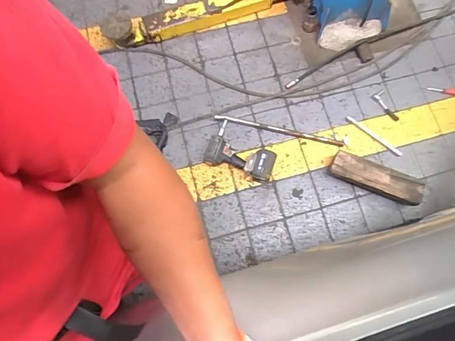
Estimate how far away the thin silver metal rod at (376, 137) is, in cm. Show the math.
Opposite edges: (346, 116), (401, 156)
Actual span ≈ 28.8 cm
Span in the image = √((401 − 346)² + (156 − 116)²) = 68 px
Focal length ≈ 370 px
Distance = focal length × actual span / span in the image = 370 × 28.8 / 68 = 156.7 cm
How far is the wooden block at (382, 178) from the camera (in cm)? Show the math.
Opposite edges: (331, 161), (423, 196)
Actual span ≈ 39.0 cm
Span in the image = √((423 − 331)² + (196 − 161)²) = 98 px
Distance = focal length × actual span / span in the image = 370 × 39.0 / 98 = 147.2 cm
